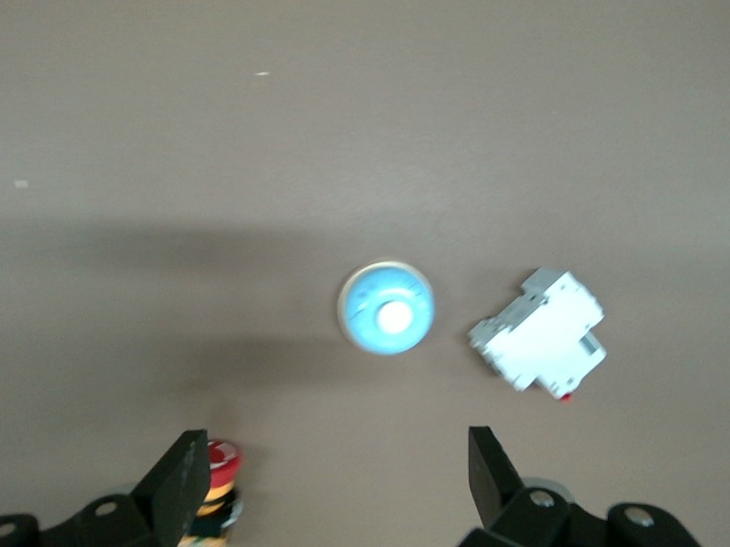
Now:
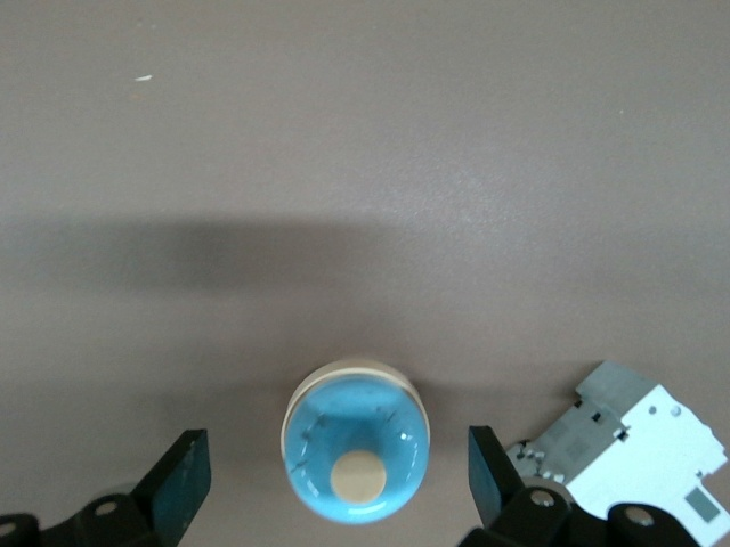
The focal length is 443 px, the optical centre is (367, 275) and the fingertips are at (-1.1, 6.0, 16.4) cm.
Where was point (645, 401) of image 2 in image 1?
[558, 281]
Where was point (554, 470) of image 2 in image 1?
[506, 325]
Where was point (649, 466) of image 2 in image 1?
[559, 321]
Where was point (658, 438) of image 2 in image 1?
[565, 303]
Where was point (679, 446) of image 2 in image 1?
[577, 308]
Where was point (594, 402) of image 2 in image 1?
[532, 290]
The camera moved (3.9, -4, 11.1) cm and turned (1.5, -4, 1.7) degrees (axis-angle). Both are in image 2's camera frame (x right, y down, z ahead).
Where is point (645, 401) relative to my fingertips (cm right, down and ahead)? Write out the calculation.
In image 1: (558, 281)
Lens distortion: small
Without the rotation = (558, 281) rotated by (-1.5, 4, -1.7) degrees = (596, 287)
Shift in y = 287 - 401 = -114 px
Pixels from centre = 287 - 275 = 12 px
Depth = (focal length · move down - pixels from centre · move ahead) / shift = (443 · (-4) - 12 · 11.1) / (-114) = (-1772 - 133.2) / (-114) = -1905.2 / (-114) = 16.7 cm
Right of the camera = (x - centre x) · depth / focal length = (645 - 367) · 16.7 / 443 = 10.5 cm
Down from the camera = (y - centre y) · depth / focal length = (401 - 275) · 16.7 / 443 = 4.7 cm
From the fingertips = (right, down, depth) - fingertips = (10.5, 4.7, 16.7) - (-1.1, 6.0, 16.4) = (11.6, -1.3, 0.3) cm
Between the fingers? no
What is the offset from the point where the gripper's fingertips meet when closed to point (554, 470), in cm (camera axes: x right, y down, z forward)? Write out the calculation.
In image 1: (506, 325)
Lens distortion: small
Without the rotation = (506, 325) rotated by (-1.5, 4, -1.7) degrees = (543, 333)
Shift in y = 333 - 470 = -137 px
Pixels from centre = 333 - 275 = 58 px
Depth = (focal length · move down - pixels from centre · move ahead) / shift = (443 · (-4) - 58 · 11.1) / (-137) = (-1772 - 643.8) / (-137) = -2415.8 / (-137) = 17.6 cm
Right of the camera = (x - centre x) · depth / focal length = (554 - 367) · 17.6 / 443 = 7.4 cm
Down from the camera = (y - centre y) · depth / focal length = (470 - 275) · 17.6 / 443 = 7.7 cm
From the fingertips = (right, down, depth) - fingertips = (7.4, 7.7, 17.6) - (-1.1, 6.0, 16.4) = (8.5, 1.7, 1.2) cm
Between the fingers? no
